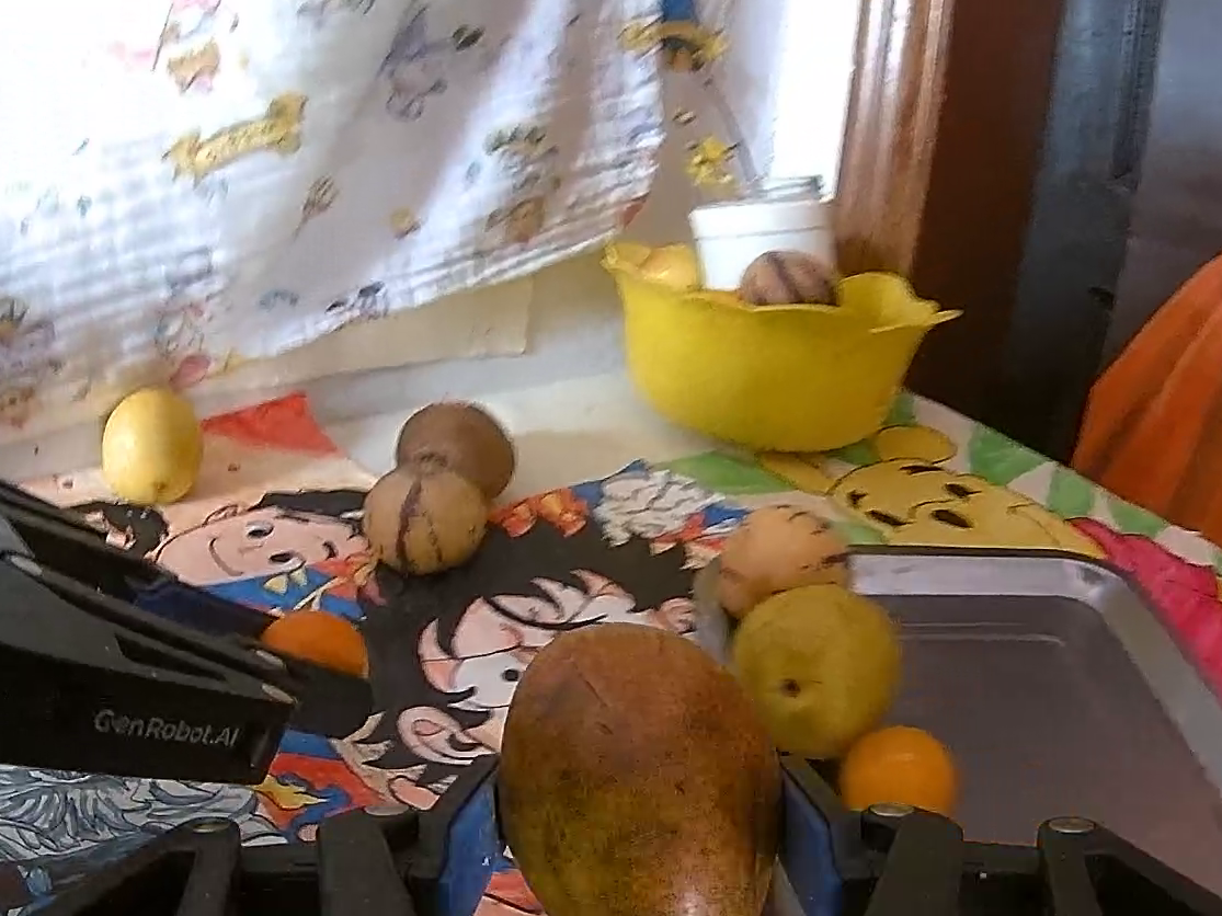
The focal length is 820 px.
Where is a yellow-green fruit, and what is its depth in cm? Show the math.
Pixel: (817, 655)
Edge pixels: (784, 593), (861, 733)
Span in the image = sqrt((861 - 784)**2 + (733 - 593)**2) = 160 px
True span ~ 4.9 cm
Distance from the camera = focal length * true span / span in the image = 820 * 4.9 / 160 = 25.1 cm
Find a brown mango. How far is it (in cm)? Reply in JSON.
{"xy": [640, 793], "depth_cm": 11.7}
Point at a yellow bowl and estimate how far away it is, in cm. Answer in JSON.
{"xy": [768, 378], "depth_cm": 43.1}
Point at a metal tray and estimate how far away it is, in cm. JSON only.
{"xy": [1066, 705], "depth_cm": 28.0}
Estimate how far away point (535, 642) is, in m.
0.299
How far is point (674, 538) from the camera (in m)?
0.383
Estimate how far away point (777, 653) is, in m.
0.235
